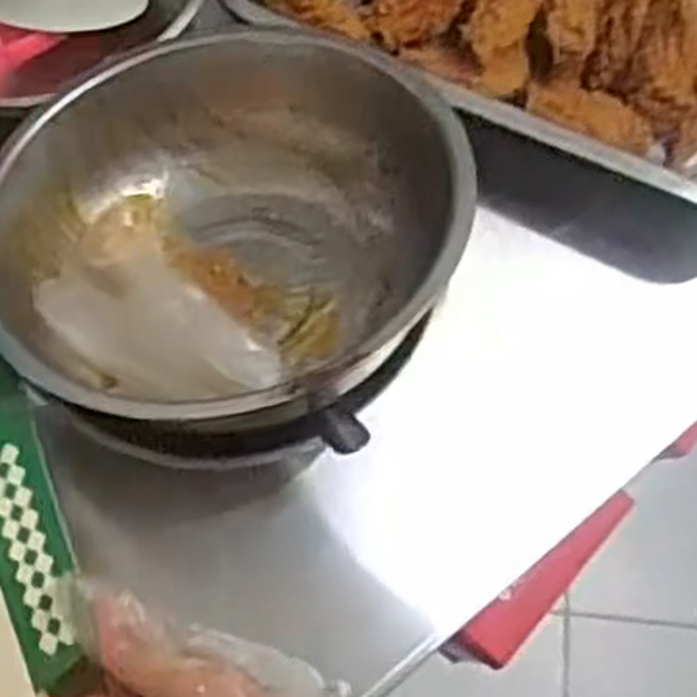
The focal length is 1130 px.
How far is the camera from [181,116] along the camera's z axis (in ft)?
1.706

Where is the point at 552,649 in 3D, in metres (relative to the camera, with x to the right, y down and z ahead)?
(0.228, 0.341, 1.292)

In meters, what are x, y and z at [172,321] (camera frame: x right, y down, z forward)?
(-0.069, -0.010, 0.438)

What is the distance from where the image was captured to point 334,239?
20.31 inches

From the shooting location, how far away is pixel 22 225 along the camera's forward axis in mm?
482

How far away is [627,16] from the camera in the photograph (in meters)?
0.579

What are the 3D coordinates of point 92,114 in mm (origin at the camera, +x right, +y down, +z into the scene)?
(-116, -106, 509)

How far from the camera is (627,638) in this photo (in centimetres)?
125.9

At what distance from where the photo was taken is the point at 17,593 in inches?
16.14

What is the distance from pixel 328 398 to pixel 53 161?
167 millimetres

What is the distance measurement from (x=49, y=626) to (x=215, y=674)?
0.064 m

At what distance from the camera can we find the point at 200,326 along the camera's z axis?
436mm

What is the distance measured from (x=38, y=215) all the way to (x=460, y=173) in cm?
18.5

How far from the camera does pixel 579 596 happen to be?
127.4cm

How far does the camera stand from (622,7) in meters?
0.580
